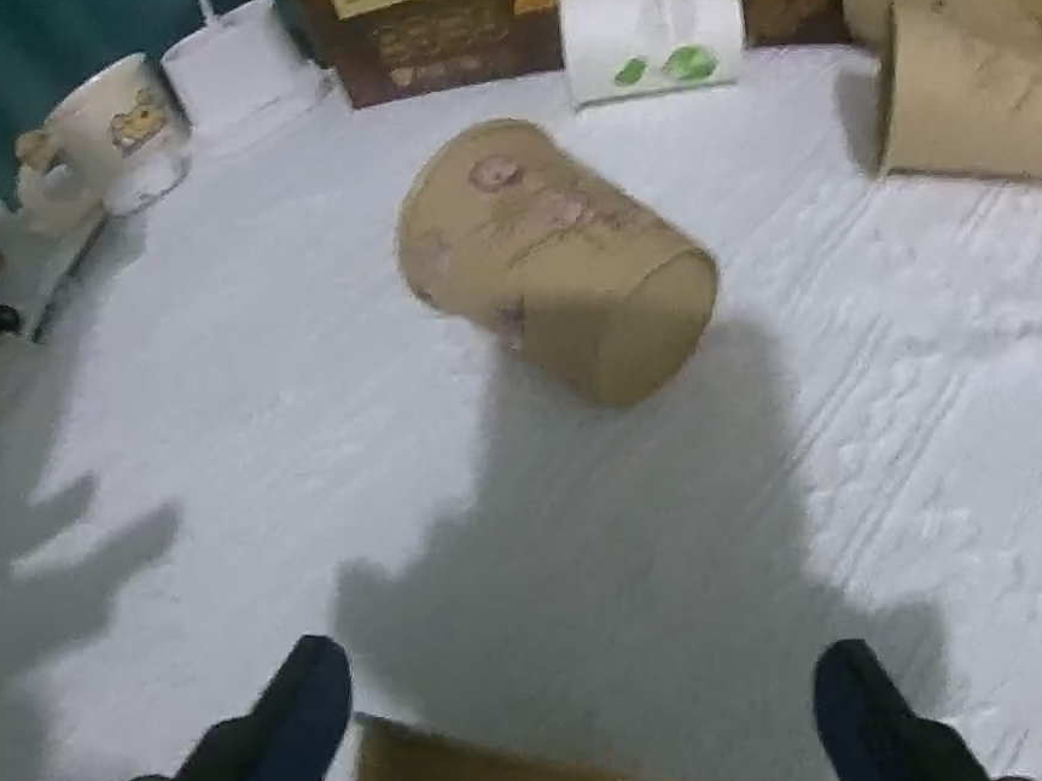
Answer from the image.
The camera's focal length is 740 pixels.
> When the cream mug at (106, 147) is pulled away from the plain brown paper cup at (516, 239), which side of the cream mug goes first, left or right?
(a) left
(b) right
(a)
> If the image centre were the origin and the x-axis pointed right, would the cream mug's x value be negative or positive?
(a) negative
(b) positive
(a)
> If this photo were mirrored by mistake, on which side of the plain brown paper cup at (516, 239) would the printed brown cup at (972, 103) appear, left or right?
(a) right
(b) left
(b)
> Rotate the picture 90 degrees anticlockwise: which edge, top or bottom, is the printed brown cup at (972, 103) now closer to?
(a) bottom
(b) top
(b)
